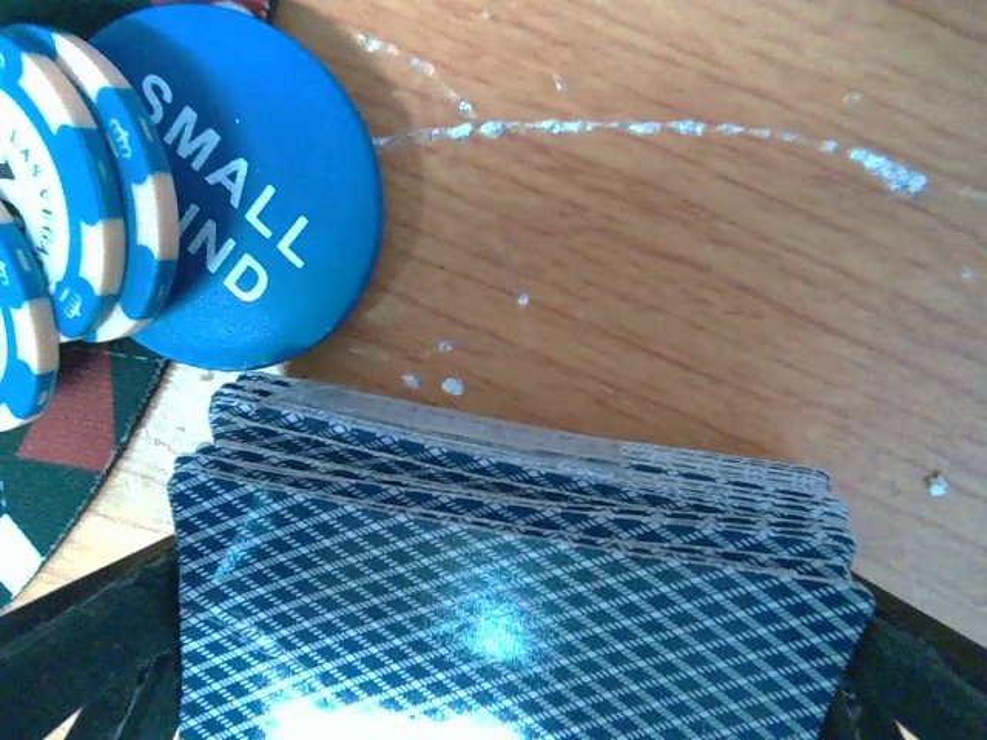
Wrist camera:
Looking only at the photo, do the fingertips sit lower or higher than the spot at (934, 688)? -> Higher
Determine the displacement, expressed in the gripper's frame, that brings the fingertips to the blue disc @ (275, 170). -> 30mm to the left, 60mm up, 11mm forward
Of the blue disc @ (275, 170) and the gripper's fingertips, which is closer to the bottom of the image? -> The gripper's fingertips
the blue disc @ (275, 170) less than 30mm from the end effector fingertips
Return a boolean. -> False
